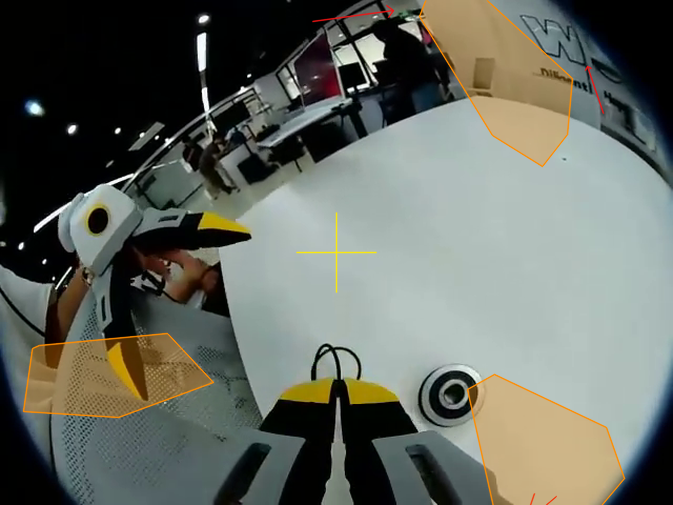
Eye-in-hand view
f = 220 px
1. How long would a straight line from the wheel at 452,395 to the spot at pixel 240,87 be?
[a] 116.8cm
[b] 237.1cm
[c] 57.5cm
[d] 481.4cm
d
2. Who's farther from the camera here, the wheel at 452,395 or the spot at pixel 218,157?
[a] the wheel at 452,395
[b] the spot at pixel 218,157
b
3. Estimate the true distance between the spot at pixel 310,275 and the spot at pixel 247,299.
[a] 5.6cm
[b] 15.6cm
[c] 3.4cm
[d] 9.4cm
d
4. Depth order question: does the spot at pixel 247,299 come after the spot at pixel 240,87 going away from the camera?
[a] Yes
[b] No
b
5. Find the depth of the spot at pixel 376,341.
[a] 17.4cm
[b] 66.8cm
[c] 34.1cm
a
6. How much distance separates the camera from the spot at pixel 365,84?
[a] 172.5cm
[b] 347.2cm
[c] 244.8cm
a
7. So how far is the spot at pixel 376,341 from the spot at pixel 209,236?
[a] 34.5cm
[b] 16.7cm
b
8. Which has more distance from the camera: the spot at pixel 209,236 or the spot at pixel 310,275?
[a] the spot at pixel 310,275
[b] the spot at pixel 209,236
a
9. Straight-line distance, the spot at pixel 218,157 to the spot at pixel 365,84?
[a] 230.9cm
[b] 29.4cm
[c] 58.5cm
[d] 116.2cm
a
